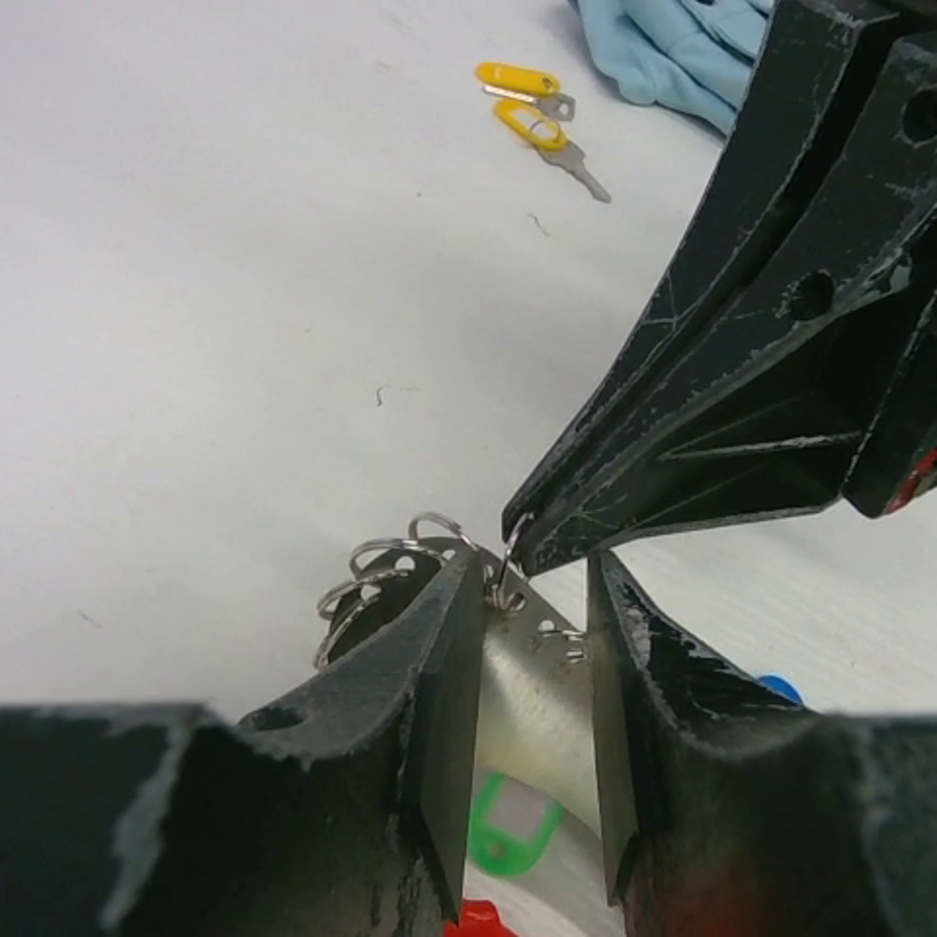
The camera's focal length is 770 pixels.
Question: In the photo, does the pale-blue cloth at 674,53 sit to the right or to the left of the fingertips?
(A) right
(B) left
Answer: A

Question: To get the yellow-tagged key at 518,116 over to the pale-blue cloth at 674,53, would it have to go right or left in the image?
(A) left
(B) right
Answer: B

